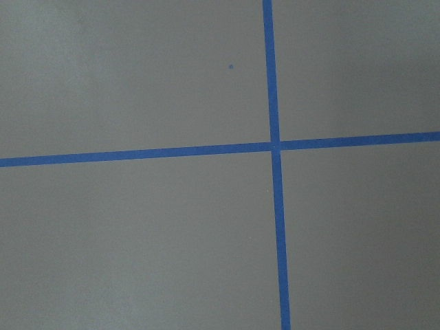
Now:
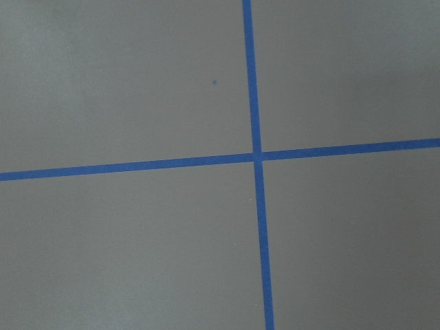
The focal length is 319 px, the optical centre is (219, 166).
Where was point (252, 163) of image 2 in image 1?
[270, 152]
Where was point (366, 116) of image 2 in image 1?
[391, 105]
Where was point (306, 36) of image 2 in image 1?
[330, 19]
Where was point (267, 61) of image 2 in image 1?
[287, 45]
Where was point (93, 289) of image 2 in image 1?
[100, 282]
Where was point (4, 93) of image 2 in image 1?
[7, 74]
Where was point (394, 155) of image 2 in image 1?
[420, 147]
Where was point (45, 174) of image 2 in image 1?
[51, 161]
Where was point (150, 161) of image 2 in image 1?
[162, 149]
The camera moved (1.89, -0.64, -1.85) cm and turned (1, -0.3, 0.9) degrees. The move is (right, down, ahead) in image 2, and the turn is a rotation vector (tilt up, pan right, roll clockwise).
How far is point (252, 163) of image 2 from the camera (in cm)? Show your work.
Match in image 1: (270, 152)
Lens distortion: small
Corrected for the turn = (270, 152) rotated by (-1, 0.3, -0.9) degrees = (271, 157)
Disparity in x = 271 - 252 = 19 px
Pixels from centre = 271 - 219 = 52 px
Depth = (focal length * move right - pixels from centre * move ahead) / disparity = (319 * 1.89 - 52 * (-1.85)) / 19 = (602.91 - (-96.2)) / 19 = 699.11 / 19 = 36.8 cm
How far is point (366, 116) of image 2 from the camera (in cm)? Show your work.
Match in image 1: (391, 105)
Lens distortion: small
Corrected for the turn = (391, 105) rotated by (-1, 0.3, -0.9) degrees = (392, 108)
Disparity in x = 392 - 366 = 26 px
Pixels from centre = 392 - 219 = 173 px
Depth = (focal length * move right - pixels from centre * move ahead) / disparity = (319 * 1.89 - 173 * (-1.85)) / 26 = (602.91 - (-320.05)) / 26 = 922.96 / 26 = 35.5 cm
